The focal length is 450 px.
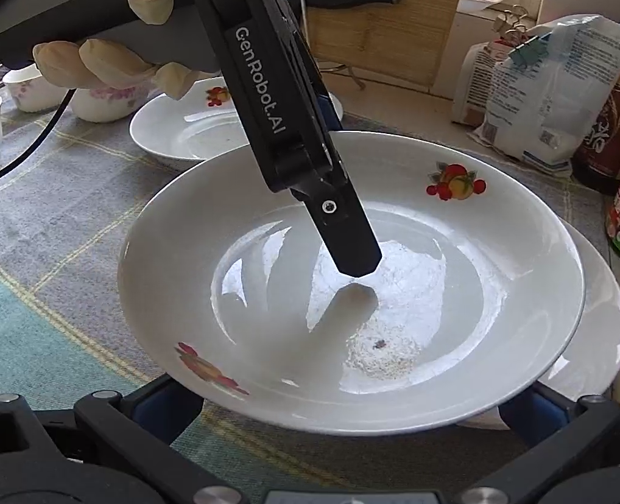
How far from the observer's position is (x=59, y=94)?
46.2 centimetres

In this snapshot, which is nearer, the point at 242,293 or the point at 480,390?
the point at 480,390

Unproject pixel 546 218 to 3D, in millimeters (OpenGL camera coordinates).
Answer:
(92, 14, -161)

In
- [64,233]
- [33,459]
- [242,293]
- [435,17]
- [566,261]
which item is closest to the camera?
[33,459]

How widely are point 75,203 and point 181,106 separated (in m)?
0.145

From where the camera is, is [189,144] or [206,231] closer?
[206,231]

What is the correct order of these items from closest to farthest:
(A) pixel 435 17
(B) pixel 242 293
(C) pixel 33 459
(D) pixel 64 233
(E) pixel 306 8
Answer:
(C) pixel 33 459
(B) pixel 242 293
(D) pixel 64 233
(A) pixel 435 17
(E) pixel 306 8

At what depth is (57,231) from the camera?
11.65 inches

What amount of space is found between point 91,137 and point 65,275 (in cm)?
20.2

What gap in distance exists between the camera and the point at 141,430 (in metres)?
0.075

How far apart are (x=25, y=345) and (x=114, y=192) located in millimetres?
149

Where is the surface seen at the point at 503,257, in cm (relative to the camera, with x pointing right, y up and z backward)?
(7.8, -0.2, -17.2)

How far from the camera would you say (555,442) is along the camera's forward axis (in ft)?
0.214

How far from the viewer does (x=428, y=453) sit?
179 mm

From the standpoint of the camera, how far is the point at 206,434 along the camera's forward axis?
18.7cm

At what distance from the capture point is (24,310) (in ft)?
0.782

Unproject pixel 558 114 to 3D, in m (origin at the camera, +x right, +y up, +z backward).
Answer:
(0.207, 0.118, -0.329)

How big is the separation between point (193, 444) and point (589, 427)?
0.535 feet

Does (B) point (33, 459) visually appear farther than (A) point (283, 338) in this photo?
No

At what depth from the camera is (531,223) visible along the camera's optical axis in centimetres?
16.8

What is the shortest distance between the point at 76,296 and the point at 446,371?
0.708ft

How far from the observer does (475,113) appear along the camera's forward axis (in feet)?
1.372

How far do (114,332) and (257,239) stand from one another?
0.353ft
